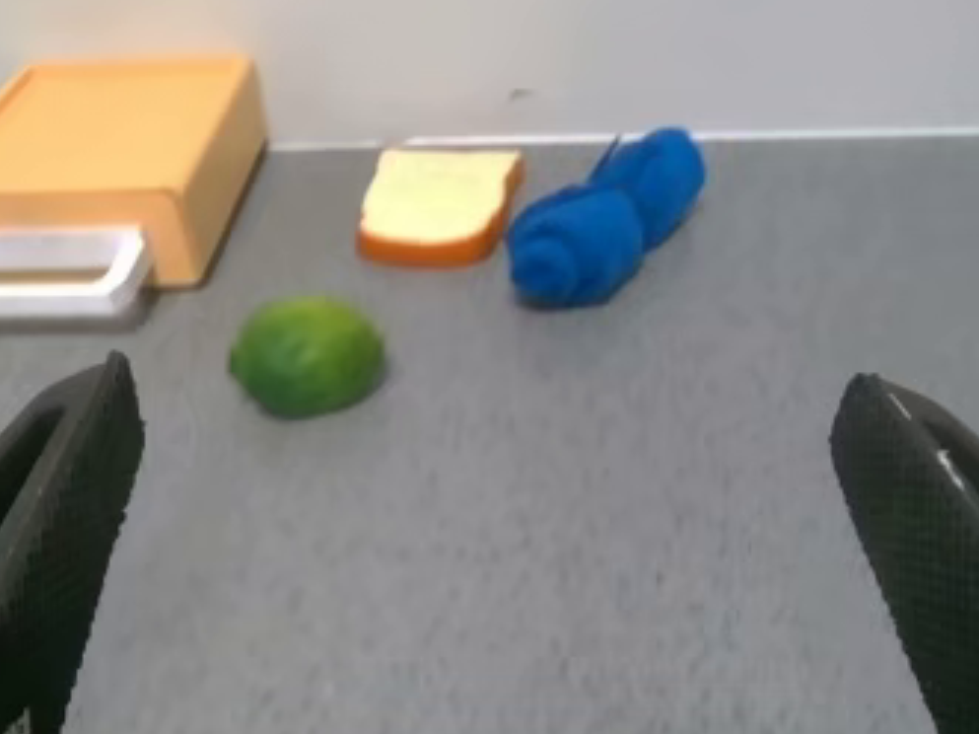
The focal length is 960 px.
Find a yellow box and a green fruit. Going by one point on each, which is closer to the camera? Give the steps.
Yellow box: pixel (107, 140), depth ≈ 66.5 cm
Green fruit: pixel (306, 356), depth ≈ 51.3 cm
Compare the depths: 51.3 < 66.5
Answer: green fruit
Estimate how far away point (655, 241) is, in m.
0.64
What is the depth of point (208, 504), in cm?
50.6
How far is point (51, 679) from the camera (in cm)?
9.1
